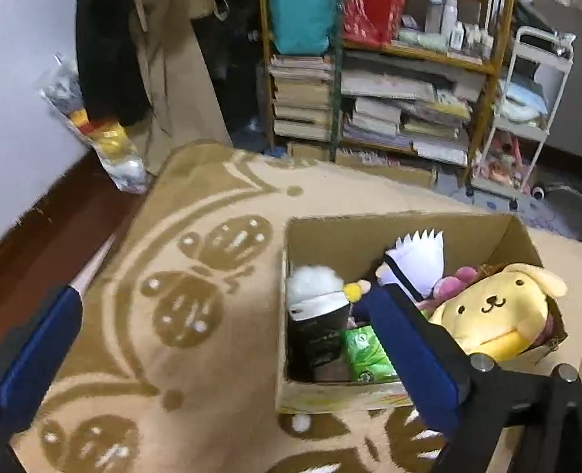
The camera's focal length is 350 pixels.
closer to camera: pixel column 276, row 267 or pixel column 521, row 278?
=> Pixel column 521, row 278 is in front.
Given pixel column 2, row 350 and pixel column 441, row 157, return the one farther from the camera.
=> Probably pixel column 441, row 157.
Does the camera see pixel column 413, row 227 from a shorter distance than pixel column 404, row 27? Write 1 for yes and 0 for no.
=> 1
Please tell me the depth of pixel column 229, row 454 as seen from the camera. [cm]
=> The camera is 27.4 centimeters from pixel column 229, row 454.
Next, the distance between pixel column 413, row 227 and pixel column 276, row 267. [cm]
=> The distance is about 16.3 centimeters.
